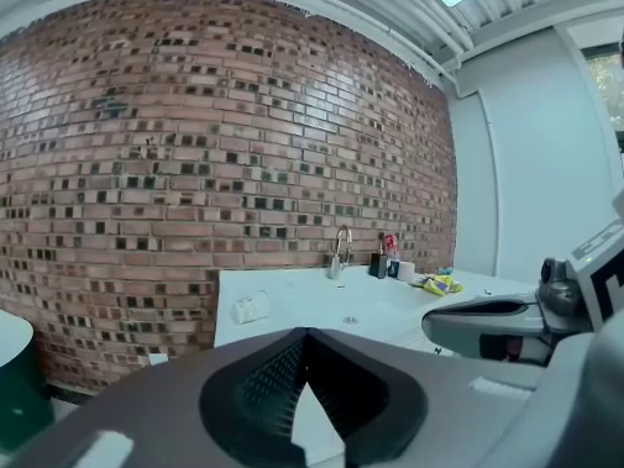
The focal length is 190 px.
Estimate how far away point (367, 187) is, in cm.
99.7
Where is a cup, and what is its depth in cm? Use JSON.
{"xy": [247, 308], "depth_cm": 43.1}
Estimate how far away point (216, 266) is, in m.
0.72
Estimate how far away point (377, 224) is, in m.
1.04
